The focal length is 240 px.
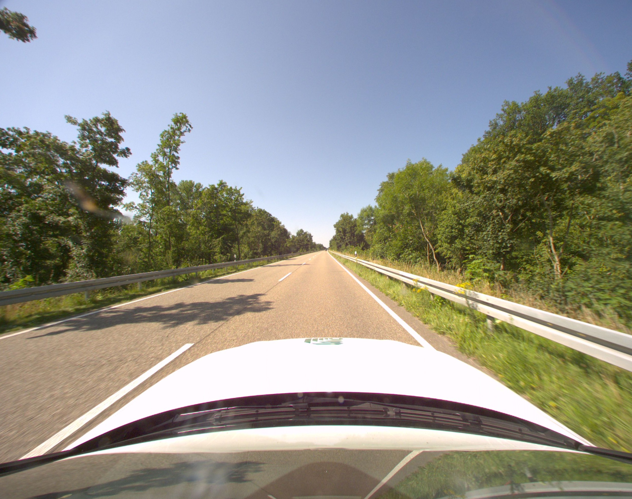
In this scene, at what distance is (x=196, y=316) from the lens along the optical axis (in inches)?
223

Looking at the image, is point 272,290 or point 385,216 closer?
point 272,290

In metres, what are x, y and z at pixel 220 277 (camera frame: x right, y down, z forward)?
(-5.98, 1.74, 14.13)

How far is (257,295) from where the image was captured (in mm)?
8041

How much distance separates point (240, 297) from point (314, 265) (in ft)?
50.1

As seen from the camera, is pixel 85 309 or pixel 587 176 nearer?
pixel 85 309

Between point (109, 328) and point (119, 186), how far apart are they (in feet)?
35.2

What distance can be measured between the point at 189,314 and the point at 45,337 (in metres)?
2.37

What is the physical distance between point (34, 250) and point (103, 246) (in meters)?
3.81

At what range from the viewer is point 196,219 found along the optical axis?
30231 millimetres

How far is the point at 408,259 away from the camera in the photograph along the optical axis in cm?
1514

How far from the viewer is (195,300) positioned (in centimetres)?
757

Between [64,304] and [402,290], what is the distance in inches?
428

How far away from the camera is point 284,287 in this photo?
964cm

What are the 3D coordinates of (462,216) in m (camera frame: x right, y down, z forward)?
(7.24, -1.61, 12.06)

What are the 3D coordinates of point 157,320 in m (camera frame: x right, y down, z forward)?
(-3.72, 1.62, 5.39)

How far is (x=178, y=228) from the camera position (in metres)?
23.5

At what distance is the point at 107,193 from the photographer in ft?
35.1

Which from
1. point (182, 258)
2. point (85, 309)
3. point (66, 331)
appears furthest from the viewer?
point (182, 258)

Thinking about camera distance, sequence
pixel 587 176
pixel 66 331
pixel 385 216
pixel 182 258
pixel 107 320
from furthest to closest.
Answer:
pixel 182 258
pixel 385 216
pixel 587 176
pixel 107 320
pixel 66 331

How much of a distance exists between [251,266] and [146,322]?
16873 mm

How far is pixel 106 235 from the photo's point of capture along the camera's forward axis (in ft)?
38.6

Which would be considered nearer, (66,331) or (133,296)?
(66,331)
